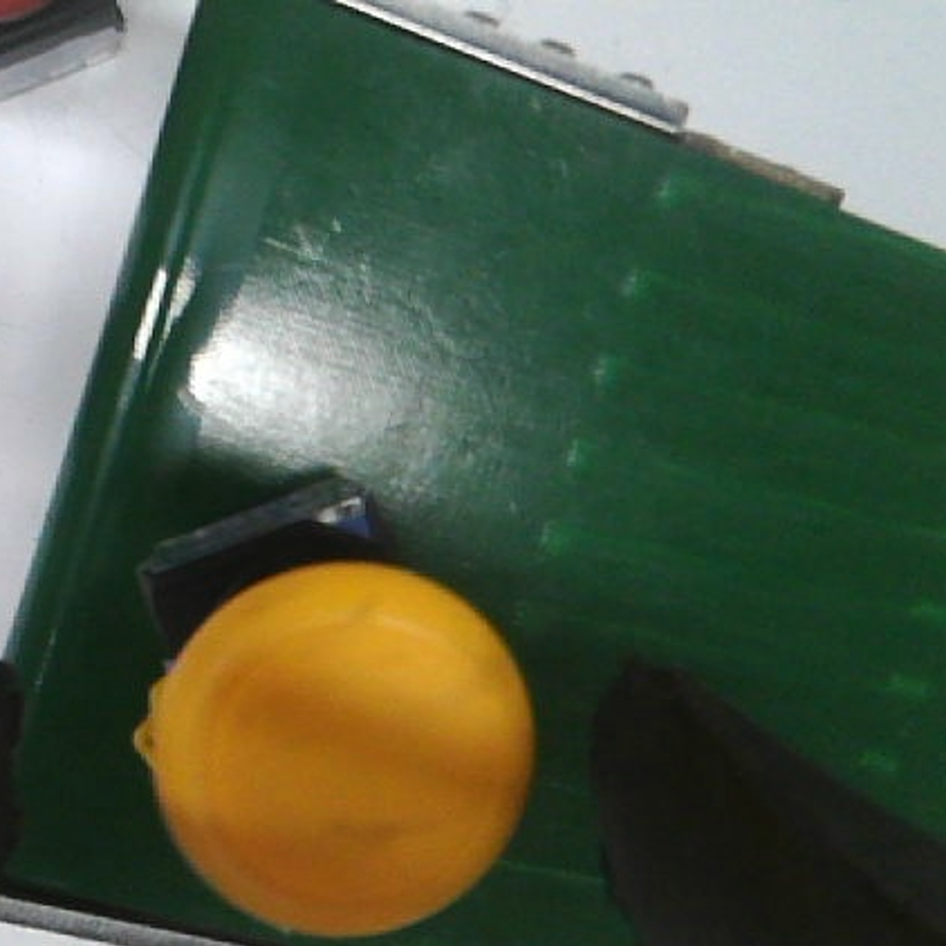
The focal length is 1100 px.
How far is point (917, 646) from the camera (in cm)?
20.2
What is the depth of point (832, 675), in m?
0.200
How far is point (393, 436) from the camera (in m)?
0.180
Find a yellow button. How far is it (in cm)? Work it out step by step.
Pixel: (339, 734)
Edges: (172, 835), (515, 663)
Size in the image = sqrt((515 - 172)^2 + (835 - 663)^2) = 384 px
Real size: about 4.7 cm
Distance = focal length * real size / size in the image = 1100 * 4.7 / 384 = 13.5 cm
